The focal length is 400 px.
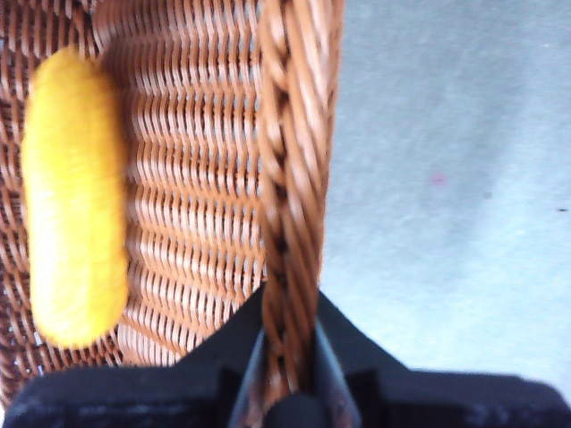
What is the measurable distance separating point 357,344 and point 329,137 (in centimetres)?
4.7

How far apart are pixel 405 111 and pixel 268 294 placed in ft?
0.834

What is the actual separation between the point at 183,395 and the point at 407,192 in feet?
0.958

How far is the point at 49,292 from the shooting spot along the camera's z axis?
20.0 cm

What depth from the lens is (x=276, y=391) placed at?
10.5 cm

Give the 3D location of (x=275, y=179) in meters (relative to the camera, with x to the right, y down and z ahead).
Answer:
(-0.002, -0.008, 0.094)

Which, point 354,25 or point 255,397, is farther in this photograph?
point 354,25

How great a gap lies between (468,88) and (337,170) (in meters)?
0.116

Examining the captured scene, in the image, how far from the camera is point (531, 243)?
308 mm

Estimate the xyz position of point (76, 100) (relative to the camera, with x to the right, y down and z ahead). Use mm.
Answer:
(-100, -54, 195)

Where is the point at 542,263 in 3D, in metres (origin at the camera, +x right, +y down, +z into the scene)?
(0.197, 0.038, 0.307)

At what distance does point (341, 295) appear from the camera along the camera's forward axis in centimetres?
34.2

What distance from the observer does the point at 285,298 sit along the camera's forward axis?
98mm

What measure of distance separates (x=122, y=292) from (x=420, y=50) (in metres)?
0.267

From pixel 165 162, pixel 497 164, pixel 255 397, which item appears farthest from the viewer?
pixel 497 164

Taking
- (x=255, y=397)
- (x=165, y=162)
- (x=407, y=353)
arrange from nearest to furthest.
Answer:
(x=255, y=397)
(x=165, y=162)
(x=407, y=353)

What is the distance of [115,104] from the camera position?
20.7 cm

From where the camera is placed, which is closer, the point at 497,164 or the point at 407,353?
the point at 497,164

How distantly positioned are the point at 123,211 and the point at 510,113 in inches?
10.96

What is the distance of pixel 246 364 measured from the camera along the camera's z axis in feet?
0.264

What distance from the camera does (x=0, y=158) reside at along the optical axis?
225mm

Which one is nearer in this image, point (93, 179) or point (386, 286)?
point (93, 179)

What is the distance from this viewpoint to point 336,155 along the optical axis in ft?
1.069
